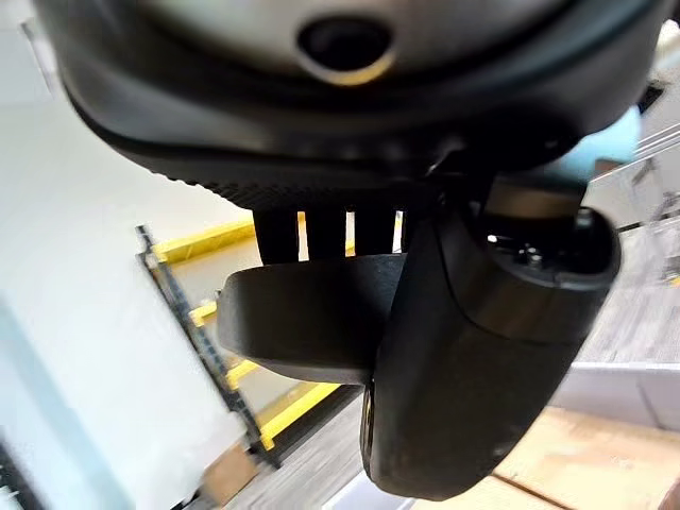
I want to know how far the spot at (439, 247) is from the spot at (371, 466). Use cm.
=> They're about 6.8 cm apart.
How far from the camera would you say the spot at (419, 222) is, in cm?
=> Somewhere near 7.2 cm.
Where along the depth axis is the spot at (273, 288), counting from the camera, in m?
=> 0.095 m, roughly.
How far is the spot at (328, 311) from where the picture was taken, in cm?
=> I'd say 9.1 cm.
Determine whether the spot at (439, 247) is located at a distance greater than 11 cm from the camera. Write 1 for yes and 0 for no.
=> 0
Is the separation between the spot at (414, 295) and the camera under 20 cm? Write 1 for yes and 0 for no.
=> 1
